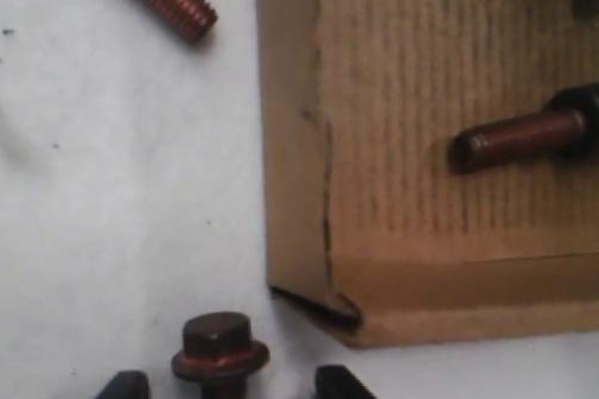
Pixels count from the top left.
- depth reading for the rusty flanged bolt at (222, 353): 10.5 cm
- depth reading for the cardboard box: 14.2 cm
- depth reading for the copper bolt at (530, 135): 13.9 cm
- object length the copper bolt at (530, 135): 3.3 cm
